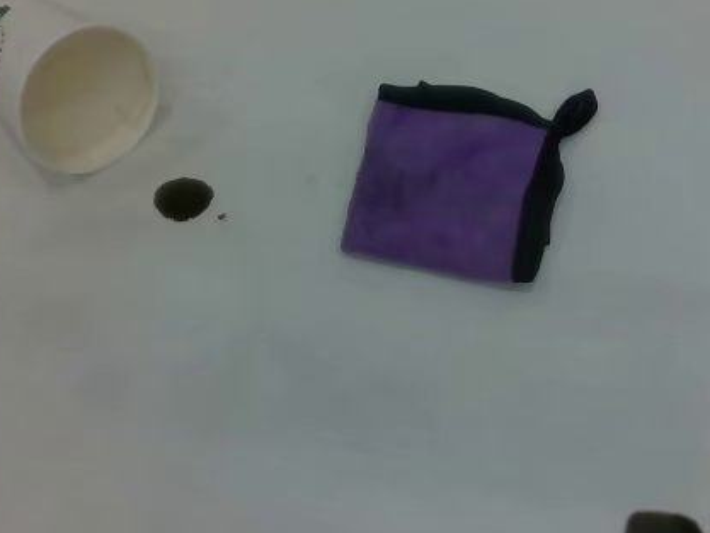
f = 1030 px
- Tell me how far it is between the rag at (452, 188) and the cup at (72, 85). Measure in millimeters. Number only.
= 231
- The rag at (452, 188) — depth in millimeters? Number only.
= 583
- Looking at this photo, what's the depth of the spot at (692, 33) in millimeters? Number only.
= 644
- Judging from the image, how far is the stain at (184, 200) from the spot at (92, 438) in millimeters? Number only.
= 152
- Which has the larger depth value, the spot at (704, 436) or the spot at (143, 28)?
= spot at (143, 28)
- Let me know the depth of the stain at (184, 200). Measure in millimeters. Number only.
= 605
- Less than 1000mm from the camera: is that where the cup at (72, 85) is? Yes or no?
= Yes.
